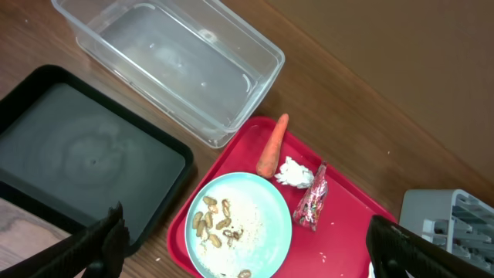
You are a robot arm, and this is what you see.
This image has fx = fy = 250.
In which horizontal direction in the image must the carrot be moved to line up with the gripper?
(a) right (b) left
b
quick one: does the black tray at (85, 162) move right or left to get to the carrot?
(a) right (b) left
a
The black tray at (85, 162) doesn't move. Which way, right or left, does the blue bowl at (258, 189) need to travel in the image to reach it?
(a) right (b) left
b
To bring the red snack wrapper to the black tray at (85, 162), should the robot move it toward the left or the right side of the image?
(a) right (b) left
b
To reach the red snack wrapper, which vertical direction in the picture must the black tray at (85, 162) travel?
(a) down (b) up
a
